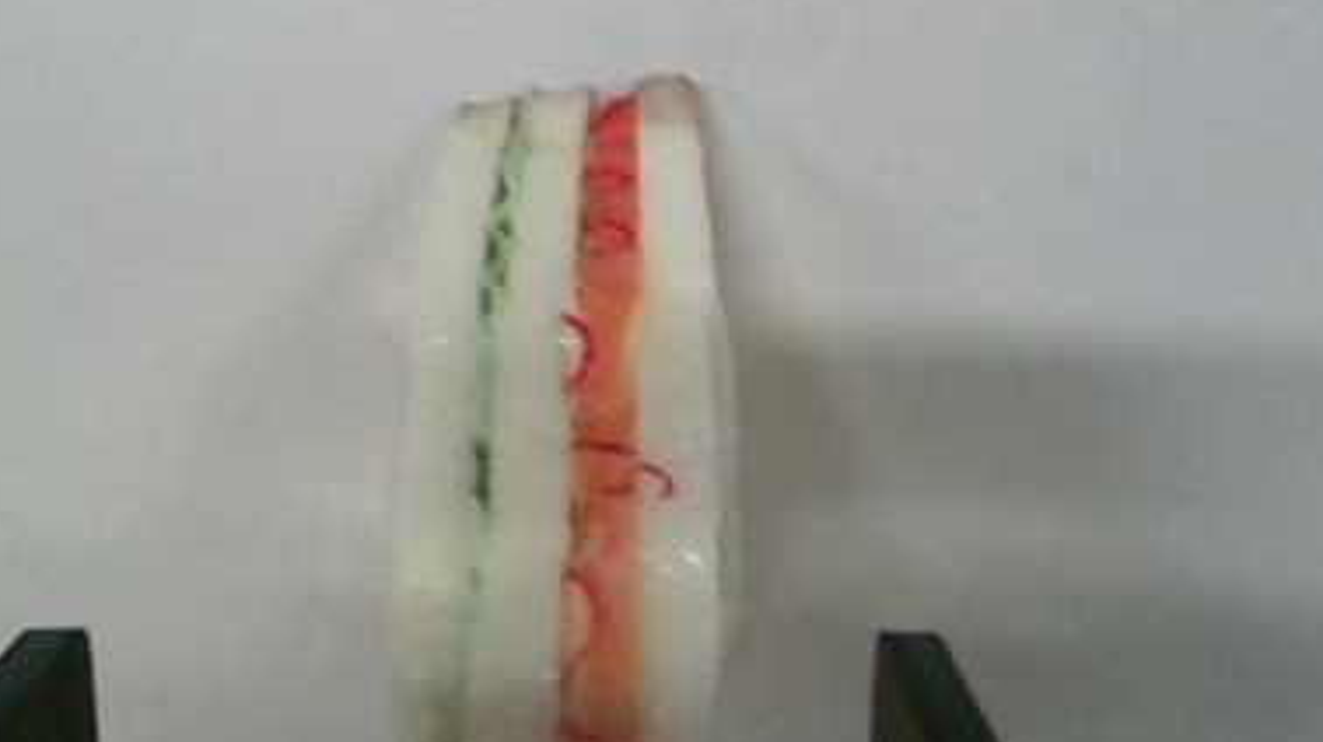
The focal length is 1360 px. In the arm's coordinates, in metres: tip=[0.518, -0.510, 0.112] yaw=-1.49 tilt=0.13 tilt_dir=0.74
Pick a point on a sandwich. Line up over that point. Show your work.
Sandwich: at (561, 488)
Going straight down, the gripper lands at: (516, 604)
Gap right in the image ≈ 0.005 m
Gap up in the image ≈ 0.014 m
Image right, in the arm's axes = (cos(yaw), sin(yaw)) = (cos(-1.49), sin(-1.49)) = (0.081, -0.997)
Image up, in the arm's axes = (-sin(yaw), cos(yaw)) = (0.997, 0.081)
Move = gap right × image right + gap up × image up = 0.005 × (0.081, -0.997) + 0.014 × (0.997, 0.081) = (0.014, -0.004) m
Target = tip + move = (0.518, -0.510) + (0.014, -0.004) = (0.532, -0.514) m
Length of the move = √(0.014² + (-0.004)²) = 0.015 m
Lined up already (within 0.02 m)? 0.015 < 0.02, so yes
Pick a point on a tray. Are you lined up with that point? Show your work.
Tray: at (1153, 204)
Going straight down, the gripper lands at: (516, 604)
Gap right in the image ≈ 0.110 m
Gap up in the image ≈ 0.047 m
Image right, in the arm's axes = (cos(yaw), sin(yaw)) = (cos(-1.49), sin(-1.49)) = (0.081, -0.997)
Image up, in the arm's axes = (-sin(yaw), cos(yaw)) = (0.997, 0.081)
Move = gap right × image right + gap up × image up = 0.110 × (0.081, -0.997) + 0.047 × (0.997, 0.081) = (0.056, -0.106) m
Target = tip + move = (0.518, -0.510) + (0.056, -0.106) = (0.574, -0.616) m
Length of the move = √(0.056² + (-0.106)²) = 0.120 m
Lined up (within 0.02 m)? 0.120 ≥ 0.02, so no
